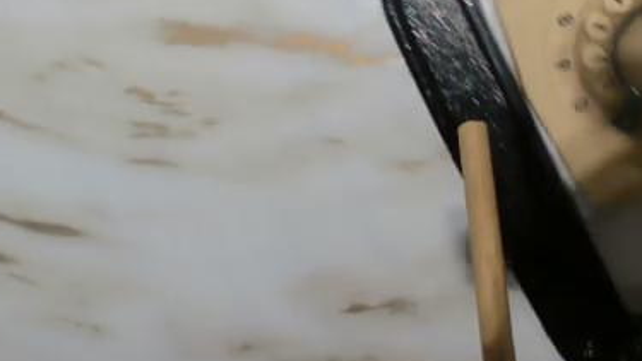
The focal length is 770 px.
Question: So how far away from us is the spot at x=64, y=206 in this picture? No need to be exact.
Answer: 47 cm

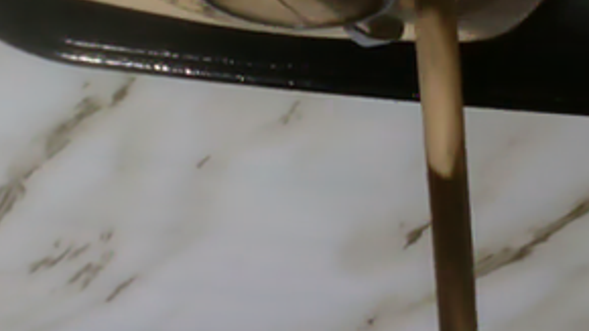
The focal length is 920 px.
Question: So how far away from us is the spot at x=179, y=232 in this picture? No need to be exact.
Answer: 41 cm

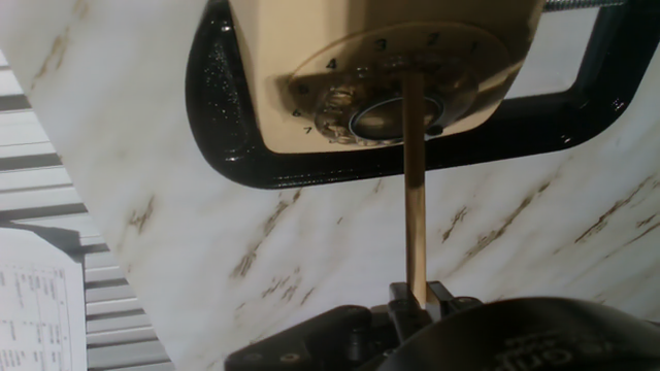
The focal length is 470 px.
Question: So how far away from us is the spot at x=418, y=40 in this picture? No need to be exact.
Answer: 18 cm

